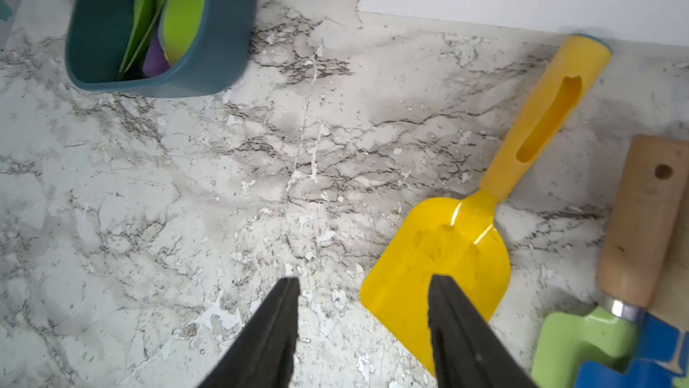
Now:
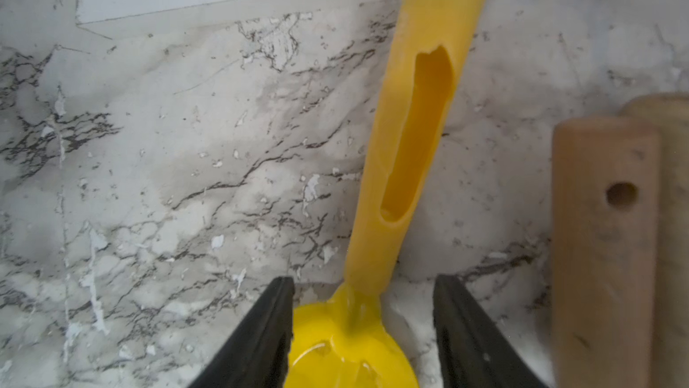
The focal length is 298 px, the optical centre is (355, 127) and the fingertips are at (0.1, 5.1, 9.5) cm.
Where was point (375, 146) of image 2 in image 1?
[524, 118]
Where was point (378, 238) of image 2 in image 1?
[509, 169]
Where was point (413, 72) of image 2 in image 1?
[559, 85]
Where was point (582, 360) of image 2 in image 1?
[617, 259]
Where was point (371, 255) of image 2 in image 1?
[503, 176]
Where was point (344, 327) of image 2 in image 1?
[466, 218]
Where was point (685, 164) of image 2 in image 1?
out of view
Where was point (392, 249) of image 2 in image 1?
[515, 178]
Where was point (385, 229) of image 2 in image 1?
[515, 165]
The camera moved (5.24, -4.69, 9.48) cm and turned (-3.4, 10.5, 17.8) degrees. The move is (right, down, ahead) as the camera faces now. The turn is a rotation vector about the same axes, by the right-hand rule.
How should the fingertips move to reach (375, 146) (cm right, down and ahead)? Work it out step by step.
Same point in image 1: (524, 118)
Lens distortion: small
Without the rotation = (524, 118) rotated by (3.4, -10.5, -17.8) degrees = (447, 62)
Parallax in y = 62 - 146 = -84 px
Pixels from centre = 62 - 127 = -65 px
Depth = (focal length × move down - pixels from centre × move ahead) / parallax = (298 × (-4.69) - (-65) × 9.48) / (-84) = (-1397.62 - (-616.2)) / (-84) = -781.42 / (-84) = 9.3 cm
Right of the camera = (x - centre x) × depth / focal length = (375 - 355) × 9.3 / 298 = 0.6 cm
Down from the camera = (y - centre y) × depth / focal length = (146 - 127) × 9.3 / 298 = 0.6 cm
Offset = (right, down, depth) - fingertips = (0.6, 0.6, 9.3) - (0.1, 5.1, 9.5) = (0.5, -4.5, -0.2) cm
Would closing now pinch that exact spot? no
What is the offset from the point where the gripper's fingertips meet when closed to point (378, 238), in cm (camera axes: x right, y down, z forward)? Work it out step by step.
Same point in image 1: (509, 169)
Lens distortion: small
Without the rotation = (509, 169) rotated by (3.4, -10.5, -17.8) degrees = (448, 112)
Parallax in y = 112 - 238 = -126 px
Pixels from centre = 112 - 127 = -15 px
Depth = (focal length × move down - pixels from centre × move ahead) / parallax = (298 × (-4.69) - (-15) × 9.48) / (-126) = (-1397.62 - (-142.2)) / (-126) = -1255.42 / (-126) = 10.0 cm
Right of the camera ≈ 0.8 cm
Down from the camera ≈ 3.5 cm
Offset = (right, down, depth) - fingertips = (0.8, 3.5, 10.0) - (0.1, 5.1, 9.5) = (0.7, -1.6, 0.5) cm
Would closing now pinch that exact spot? maybe
